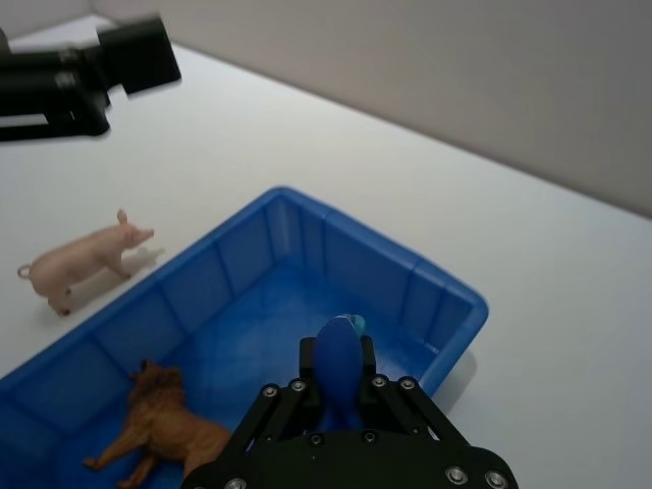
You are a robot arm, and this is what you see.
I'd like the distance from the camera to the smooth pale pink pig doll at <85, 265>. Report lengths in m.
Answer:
0.322
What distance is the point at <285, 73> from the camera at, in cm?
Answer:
57.5
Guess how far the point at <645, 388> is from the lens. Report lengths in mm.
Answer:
279
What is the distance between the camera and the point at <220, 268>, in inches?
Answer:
11.8
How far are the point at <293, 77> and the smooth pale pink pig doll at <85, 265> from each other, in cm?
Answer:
38.7
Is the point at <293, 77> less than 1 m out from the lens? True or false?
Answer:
True
